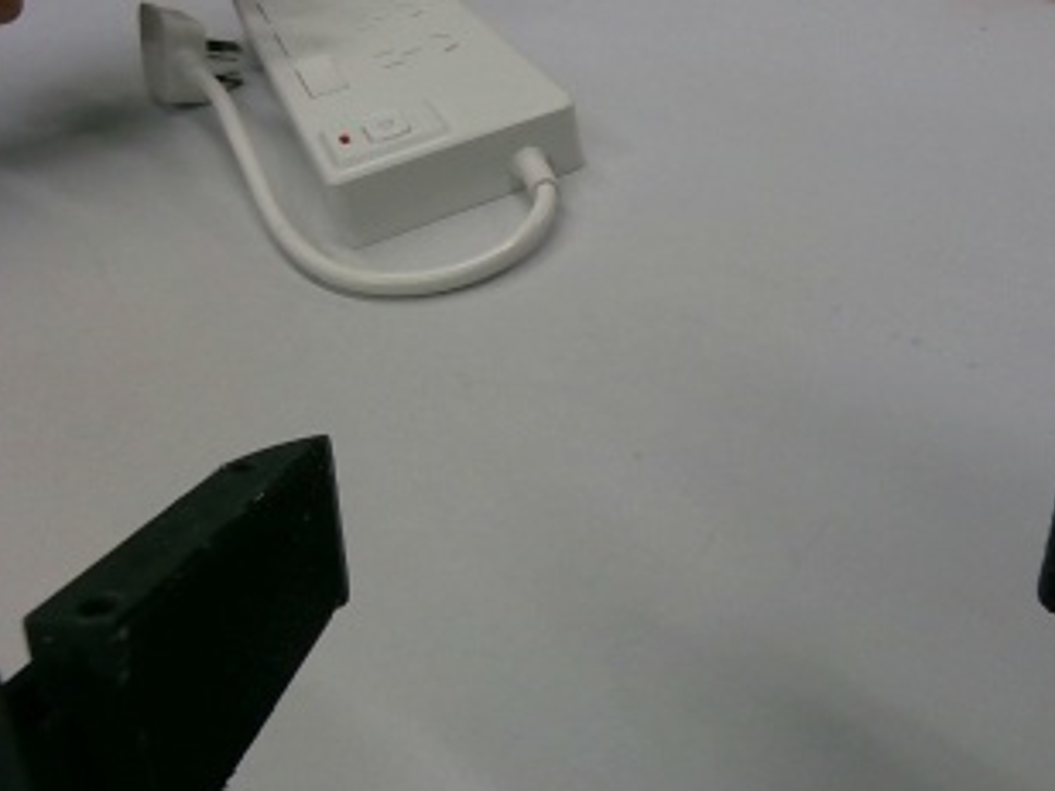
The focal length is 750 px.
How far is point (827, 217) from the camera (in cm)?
23.2
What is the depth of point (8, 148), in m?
0.31
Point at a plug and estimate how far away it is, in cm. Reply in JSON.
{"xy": [176, 46], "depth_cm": 30.7}
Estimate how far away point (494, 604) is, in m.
0.15
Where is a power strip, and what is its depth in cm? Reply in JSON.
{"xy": [419, 104], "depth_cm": 25.4}
